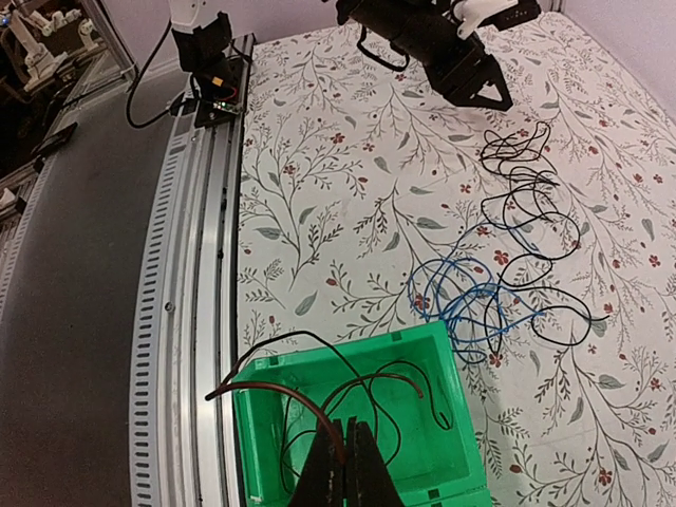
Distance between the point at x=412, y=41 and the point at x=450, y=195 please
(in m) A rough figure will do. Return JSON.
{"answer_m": 0.17}

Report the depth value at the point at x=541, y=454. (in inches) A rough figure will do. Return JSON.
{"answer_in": 10}

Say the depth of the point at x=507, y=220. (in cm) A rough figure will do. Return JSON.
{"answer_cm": 36}

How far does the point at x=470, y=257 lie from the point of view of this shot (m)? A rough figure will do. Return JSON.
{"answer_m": 0.35}

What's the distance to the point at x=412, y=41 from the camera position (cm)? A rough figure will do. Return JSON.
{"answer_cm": 30}

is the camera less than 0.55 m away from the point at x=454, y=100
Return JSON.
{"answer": true}

